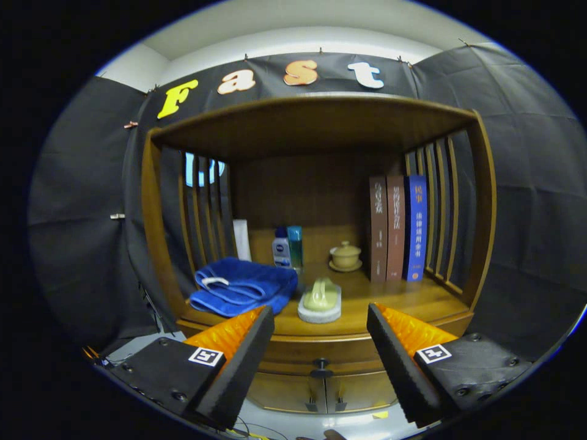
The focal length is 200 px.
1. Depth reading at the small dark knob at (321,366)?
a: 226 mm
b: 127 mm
a
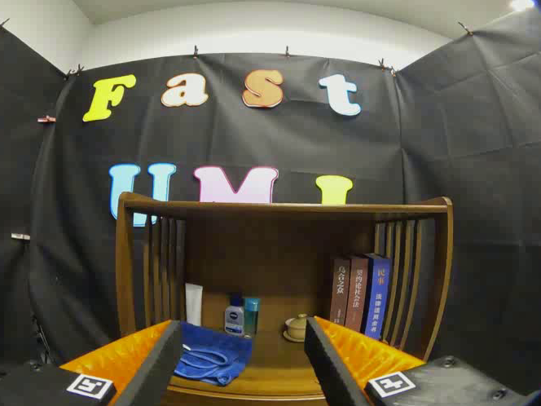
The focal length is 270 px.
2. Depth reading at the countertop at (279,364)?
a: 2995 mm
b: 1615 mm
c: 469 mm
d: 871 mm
c
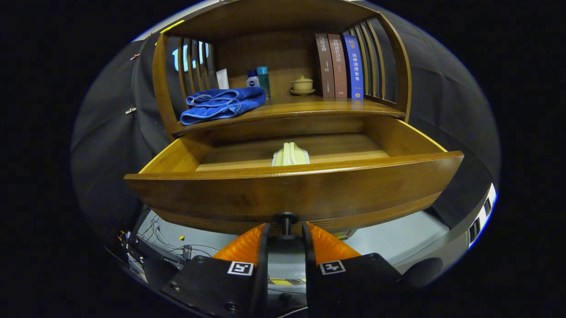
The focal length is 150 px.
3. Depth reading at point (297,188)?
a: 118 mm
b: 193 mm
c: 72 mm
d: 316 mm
a
